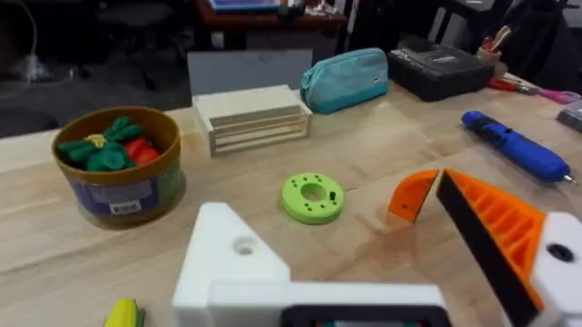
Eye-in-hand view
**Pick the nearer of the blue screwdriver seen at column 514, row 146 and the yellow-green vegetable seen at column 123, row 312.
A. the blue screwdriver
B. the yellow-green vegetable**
B.

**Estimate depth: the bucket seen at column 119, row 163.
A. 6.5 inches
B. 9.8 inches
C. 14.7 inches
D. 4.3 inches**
C.

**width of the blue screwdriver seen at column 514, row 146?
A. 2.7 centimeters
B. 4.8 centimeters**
B.

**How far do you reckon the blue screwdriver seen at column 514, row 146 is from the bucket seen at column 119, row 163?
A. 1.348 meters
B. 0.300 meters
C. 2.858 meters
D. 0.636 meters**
D.

